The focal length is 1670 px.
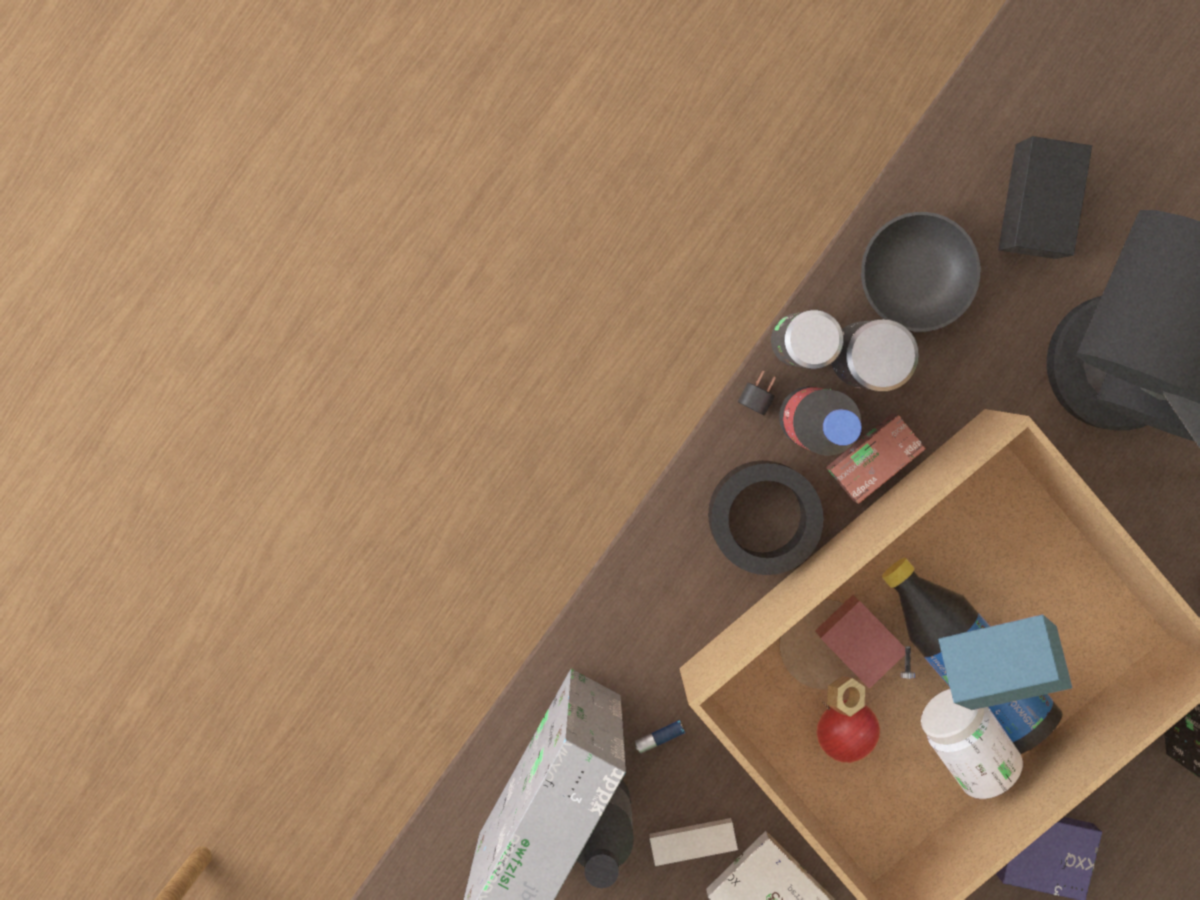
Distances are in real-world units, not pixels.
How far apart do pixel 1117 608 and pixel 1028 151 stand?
0.46m

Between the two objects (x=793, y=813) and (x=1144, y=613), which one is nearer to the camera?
(x=793, y=813)

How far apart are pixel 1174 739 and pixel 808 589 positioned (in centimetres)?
41.9

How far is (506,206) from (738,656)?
39.63 inches

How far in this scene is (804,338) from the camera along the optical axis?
152.9 centimetres

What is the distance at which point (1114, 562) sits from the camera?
5.357 feet

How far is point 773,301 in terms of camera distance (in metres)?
2.36

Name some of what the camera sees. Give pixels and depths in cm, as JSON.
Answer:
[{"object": "bottle", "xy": [820, 420], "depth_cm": 147.5}, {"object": "charger", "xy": [757, 397], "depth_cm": 164.2}]

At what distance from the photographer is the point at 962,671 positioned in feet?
4.87

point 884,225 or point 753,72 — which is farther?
point 753,72

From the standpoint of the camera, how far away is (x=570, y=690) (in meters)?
1.58

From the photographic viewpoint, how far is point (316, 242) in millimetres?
2350

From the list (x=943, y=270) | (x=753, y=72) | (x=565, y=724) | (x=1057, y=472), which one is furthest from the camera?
(x=753, y=72)

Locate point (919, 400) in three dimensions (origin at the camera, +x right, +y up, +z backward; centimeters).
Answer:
(31.8, 4.9, -166.7)

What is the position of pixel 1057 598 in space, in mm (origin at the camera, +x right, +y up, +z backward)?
(458, -149, -1676)

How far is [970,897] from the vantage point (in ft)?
5.57

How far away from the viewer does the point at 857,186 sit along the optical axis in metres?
2.35

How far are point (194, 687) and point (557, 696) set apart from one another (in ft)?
2.98
